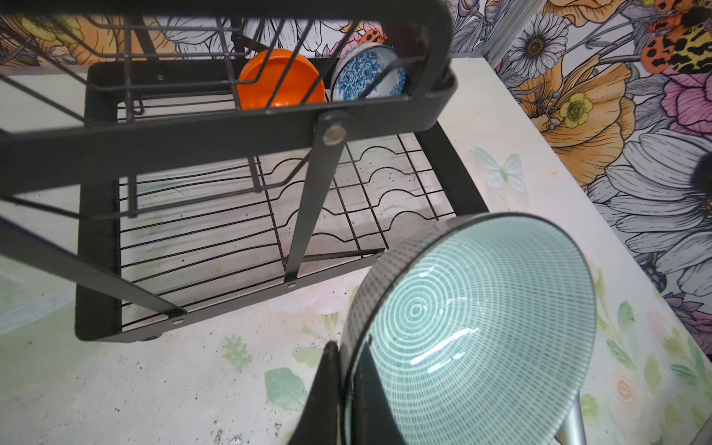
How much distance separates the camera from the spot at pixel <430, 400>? 12.5 cm
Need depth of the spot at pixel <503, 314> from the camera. 12.8 cm
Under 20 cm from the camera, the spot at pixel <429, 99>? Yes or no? yes
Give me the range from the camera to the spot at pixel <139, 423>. 21.7 cm
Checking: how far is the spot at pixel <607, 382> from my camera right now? 33.6 cm
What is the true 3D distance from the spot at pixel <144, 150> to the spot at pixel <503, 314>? 16.1 cm
